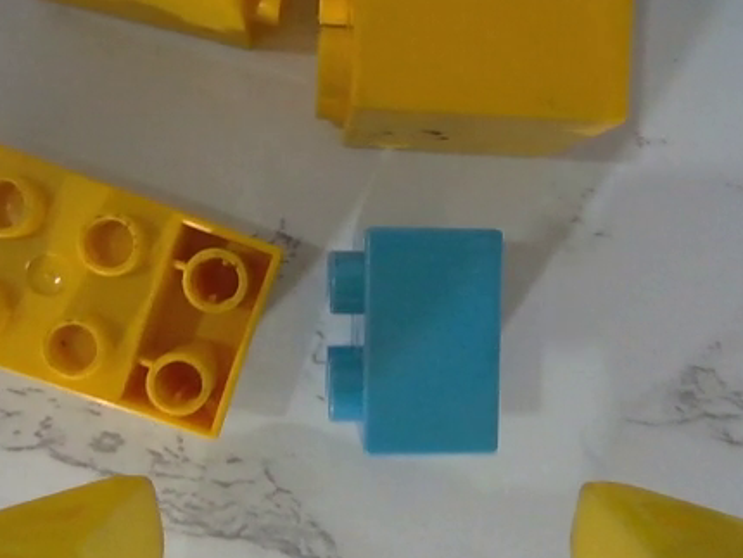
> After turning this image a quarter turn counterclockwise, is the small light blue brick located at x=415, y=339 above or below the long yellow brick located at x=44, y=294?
above
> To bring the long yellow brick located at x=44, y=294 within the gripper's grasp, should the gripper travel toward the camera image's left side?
yes
